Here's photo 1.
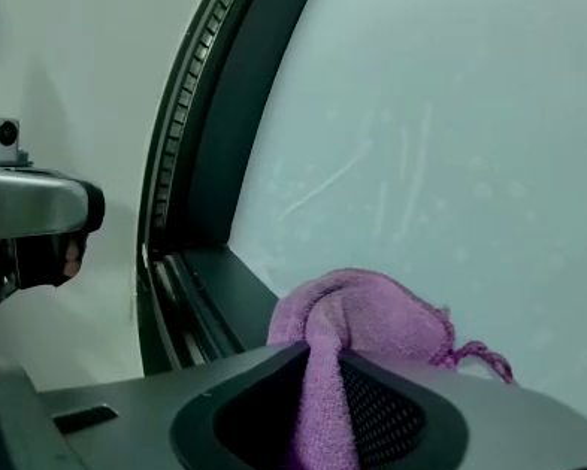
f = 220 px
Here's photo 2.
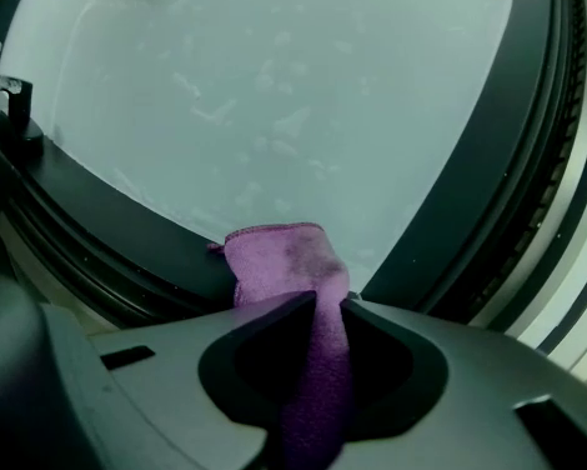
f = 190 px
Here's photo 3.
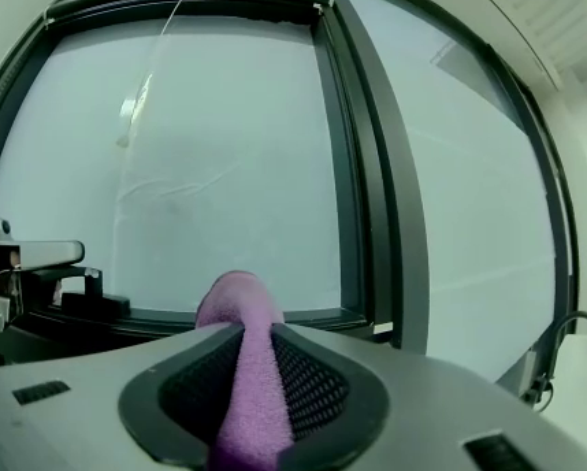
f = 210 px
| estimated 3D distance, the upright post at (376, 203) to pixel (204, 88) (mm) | 397 |
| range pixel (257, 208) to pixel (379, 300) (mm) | 240 |
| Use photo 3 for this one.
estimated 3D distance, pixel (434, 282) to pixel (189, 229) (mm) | 543 |
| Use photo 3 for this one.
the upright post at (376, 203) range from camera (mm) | 309 |
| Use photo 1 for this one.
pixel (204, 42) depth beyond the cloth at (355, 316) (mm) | 55 |
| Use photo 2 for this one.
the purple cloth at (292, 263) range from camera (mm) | 126 |
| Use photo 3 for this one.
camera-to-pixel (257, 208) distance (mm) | 345 |
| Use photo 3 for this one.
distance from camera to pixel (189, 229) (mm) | 309 |
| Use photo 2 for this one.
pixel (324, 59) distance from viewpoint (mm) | 89 |
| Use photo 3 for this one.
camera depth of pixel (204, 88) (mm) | 338 |
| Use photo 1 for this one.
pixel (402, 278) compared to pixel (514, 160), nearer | pixel (514, 160) |
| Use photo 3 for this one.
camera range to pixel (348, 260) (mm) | 352 |
